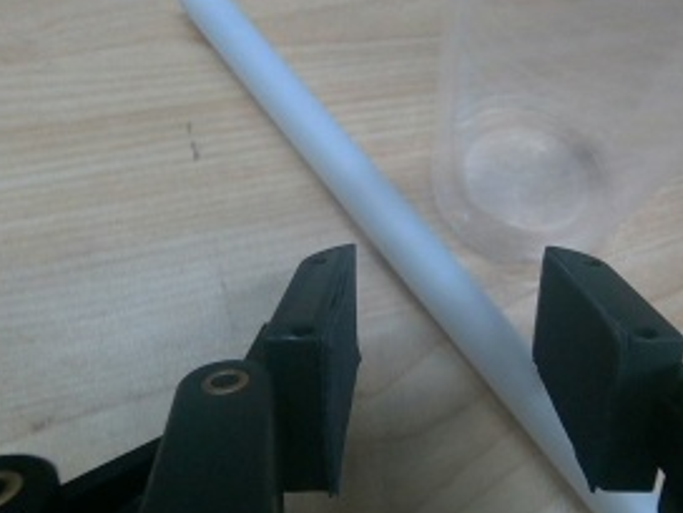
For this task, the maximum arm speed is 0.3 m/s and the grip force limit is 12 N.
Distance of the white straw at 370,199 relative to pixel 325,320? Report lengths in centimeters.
5.3 cm.
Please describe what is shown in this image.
Two dark gripper fingers are open above a light wooden surface on which a long white rod and a clear plastic container lie.
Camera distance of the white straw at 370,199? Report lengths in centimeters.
12.5 cm.
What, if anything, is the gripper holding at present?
The gripper does not appear to be holding anything.
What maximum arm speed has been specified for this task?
0.3 m/s
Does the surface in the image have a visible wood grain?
Yes, it does.
